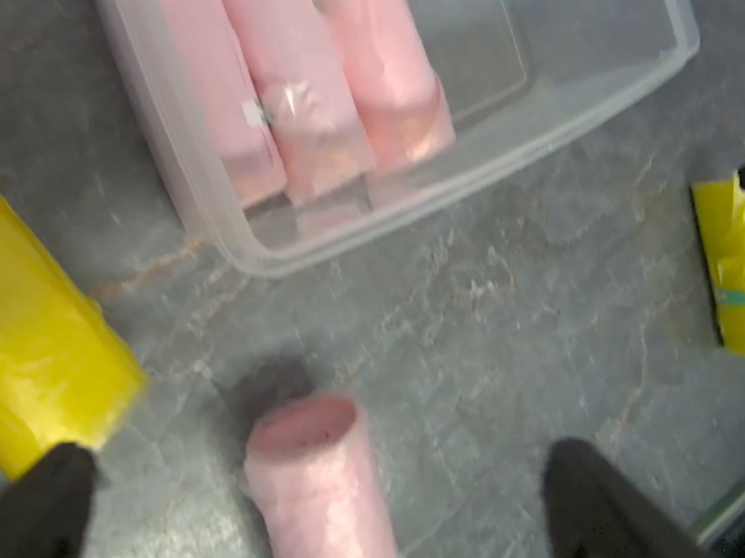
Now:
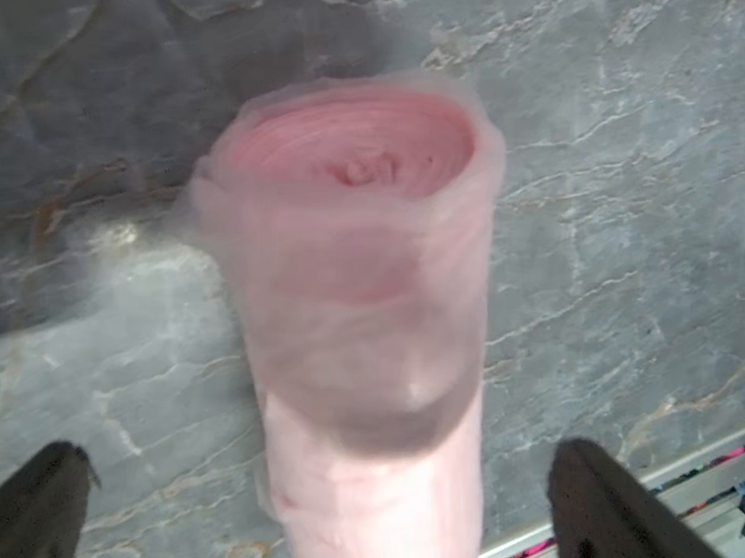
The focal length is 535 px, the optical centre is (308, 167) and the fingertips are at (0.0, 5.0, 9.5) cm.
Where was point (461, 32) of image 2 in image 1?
[347, 361]
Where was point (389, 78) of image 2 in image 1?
[317, 392]
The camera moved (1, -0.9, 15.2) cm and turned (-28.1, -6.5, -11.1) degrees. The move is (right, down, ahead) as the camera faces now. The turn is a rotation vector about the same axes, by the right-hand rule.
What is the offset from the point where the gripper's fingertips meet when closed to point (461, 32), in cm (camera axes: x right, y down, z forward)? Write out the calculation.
Match in image 1: (347, 361)
Lens distortion: small, but non-square pixels can throw off triangulation
Depth by eye ≈ 12.8 cm
Right of the camera ≈ 3.7 cm
Down from the camera ≈ -3.0 cm
From the fingertips = (right, down, depth) − fingertips = (3.7, -3.0, 12.8) − (0.0, 5.0, 9.5) = (3.7, -8.0, 3.3) cm
Between the fingers? no
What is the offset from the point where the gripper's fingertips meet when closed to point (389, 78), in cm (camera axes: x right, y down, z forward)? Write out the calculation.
Match in image 1: (317, 392)
Lens distortion: small, but non-square pixels can throw off triangulation
Depth by eye ≈ 12.5 cm
Right of the camera = (x − centre x) × depth ÷ focal length = (389 − 308) × 12.5 ÷ 535 = 1.9 cm
Down from the camera = (y − centre y) × depth ÷ focal length = (78 − 167) × 12.5 ÷ 535 = -2.1 cm
From the fingertips = (right, down, depth) − fingertips = (1.9, -2.1, 12.5) − (0.0, 5.0, 9.5) = (1.9, -7.1, 3.0) cm
Between the fingers? no
